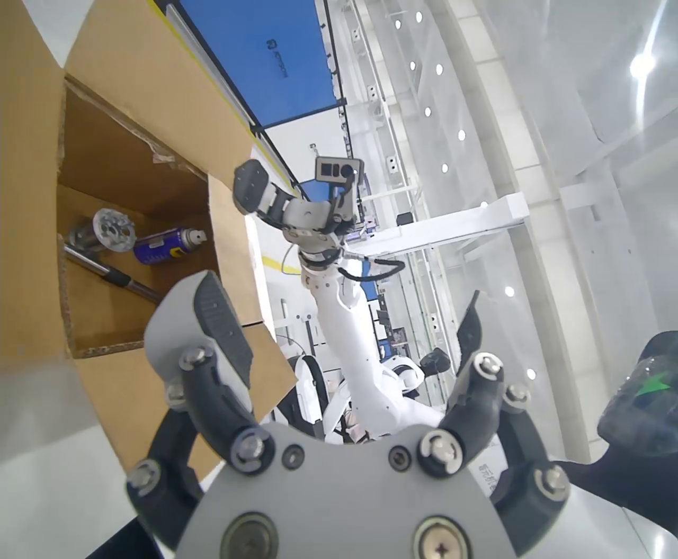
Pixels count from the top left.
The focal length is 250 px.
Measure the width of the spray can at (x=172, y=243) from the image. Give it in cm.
4.3 cm.
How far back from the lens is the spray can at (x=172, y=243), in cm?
37.9 cm.
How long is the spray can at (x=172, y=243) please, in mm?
119 mm.
